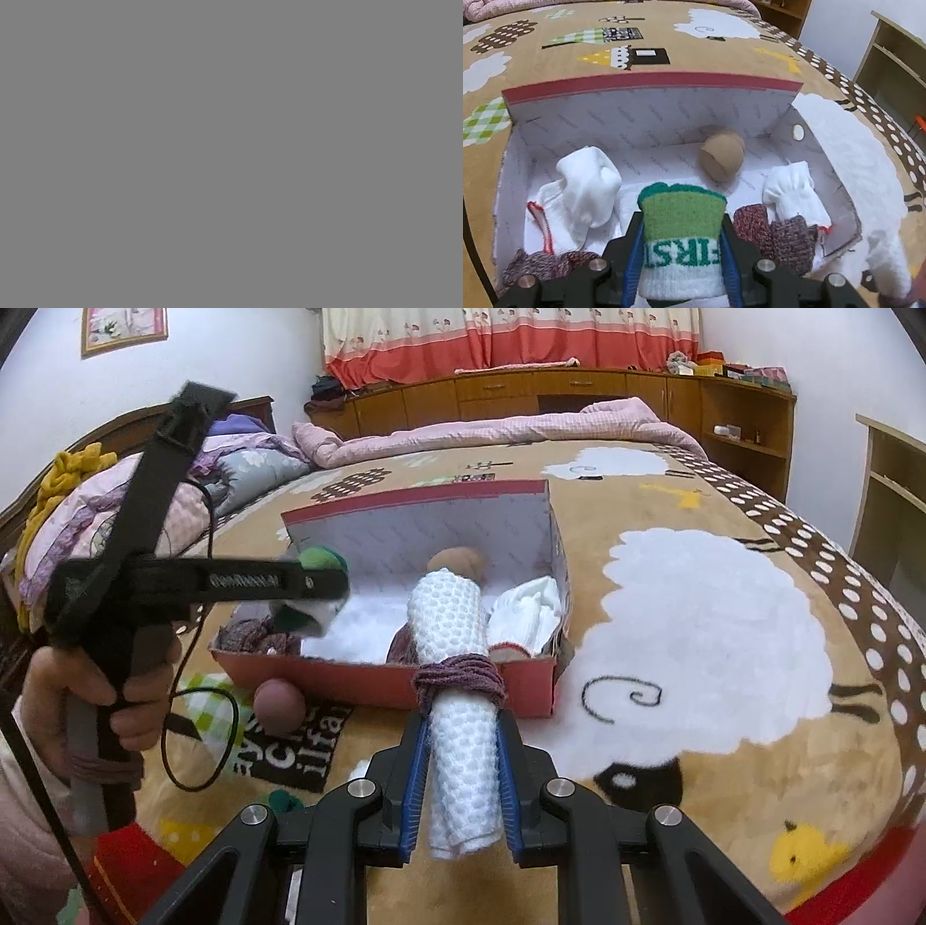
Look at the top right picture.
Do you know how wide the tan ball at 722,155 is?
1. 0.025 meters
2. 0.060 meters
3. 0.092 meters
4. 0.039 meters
4.
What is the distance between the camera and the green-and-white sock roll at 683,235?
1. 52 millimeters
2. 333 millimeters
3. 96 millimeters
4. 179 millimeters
3.
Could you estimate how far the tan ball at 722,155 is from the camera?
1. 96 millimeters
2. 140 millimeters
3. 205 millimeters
3.
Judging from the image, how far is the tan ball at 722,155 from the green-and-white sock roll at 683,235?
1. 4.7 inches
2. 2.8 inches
1.
